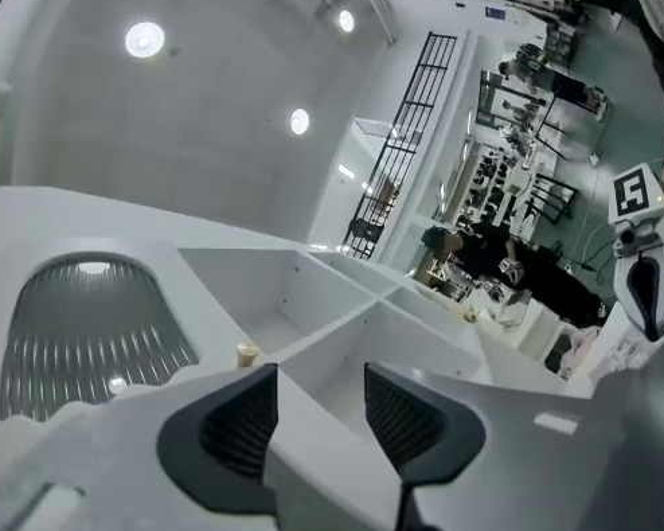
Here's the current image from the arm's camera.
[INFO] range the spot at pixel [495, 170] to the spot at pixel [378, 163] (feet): 9
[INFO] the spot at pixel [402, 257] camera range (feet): 16
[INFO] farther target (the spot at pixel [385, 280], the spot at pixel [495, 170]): spot at pixel [495, 170]
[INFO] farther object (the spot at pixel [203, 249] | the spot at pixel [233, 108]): spot at pixel [233, 108]
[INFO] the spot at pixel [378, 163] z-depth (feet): 16
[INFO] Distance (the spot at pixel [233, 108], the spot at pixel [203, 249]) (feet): 16
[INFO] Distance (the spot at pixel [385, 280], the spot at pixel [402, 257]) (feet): 15
